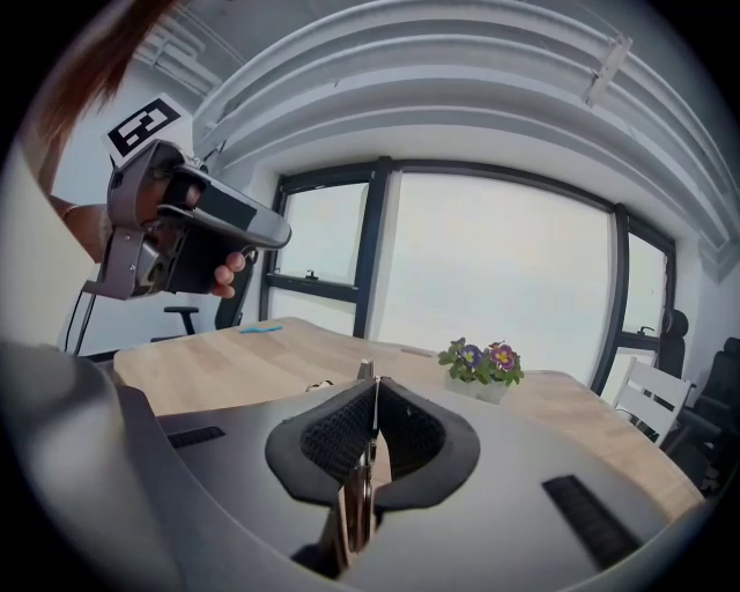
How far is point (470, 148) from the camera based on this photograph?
0.706 meters

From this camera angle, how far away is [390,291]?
1.088 metres

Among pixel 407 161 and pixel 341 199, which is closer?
pixel 407 161

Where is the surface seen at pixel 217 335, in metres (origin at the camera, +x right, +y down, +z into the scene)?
(-0.562, 0.149, 0.489)

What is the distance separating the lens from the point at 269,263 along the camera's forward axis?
1299 mm

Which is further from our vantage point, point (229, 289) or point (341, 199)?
point (341, 199)

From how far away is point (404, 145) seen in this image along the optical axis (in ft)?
2.641

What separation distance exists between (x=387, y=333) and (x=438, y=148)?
3.787 feet

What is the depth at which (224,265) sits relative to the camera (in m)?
0.129

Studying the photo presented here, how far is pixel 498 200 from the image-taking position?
83.8cm

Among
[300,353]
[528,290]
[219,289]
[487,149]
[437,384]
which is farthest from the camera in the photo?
[528,290]

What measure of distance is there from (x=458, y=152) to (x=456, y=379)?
1.111 meters

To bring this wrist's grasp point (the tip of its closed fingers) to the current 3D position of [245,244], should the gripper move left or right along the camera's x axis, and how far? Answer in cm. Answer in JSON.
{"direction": "left", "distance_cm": 10.3}

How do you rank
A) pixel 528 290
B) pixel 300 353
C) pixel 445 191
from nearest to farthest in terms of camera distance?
pixel 300 353
pixel 528 290
pixel 445 191

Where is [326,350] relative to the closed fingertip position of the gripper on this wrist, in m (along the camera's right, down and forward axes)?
(-0.160, 0.142, 0.463)

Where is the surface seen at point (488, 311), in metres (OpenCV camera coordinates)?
(0.649, 0.101, 0.897)

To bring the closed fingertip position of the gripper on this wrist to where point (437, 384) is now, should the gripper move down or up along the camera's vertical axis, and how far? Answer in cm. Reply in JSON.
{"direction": "down", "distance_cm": 20.3}

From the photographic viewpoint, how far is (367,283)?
1011 millimetres

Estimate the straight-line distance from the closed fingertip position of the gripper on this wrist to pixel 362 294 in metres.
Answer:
0.921

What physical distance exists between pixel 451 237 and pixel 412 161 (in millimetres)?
551

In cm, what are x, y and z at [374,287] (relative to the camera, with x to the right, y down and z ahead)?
(-0.8, -4.1, 105.7)

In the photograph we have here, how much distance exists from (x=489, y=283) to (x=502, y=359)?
0.681 metres

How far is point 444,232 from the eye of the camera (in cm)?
95.9

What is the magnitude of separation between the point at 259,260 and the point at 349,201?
84.4 centimetres

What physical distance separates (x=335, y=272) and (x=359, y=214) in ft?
1.363

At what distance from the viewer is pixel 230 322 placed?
0.728m
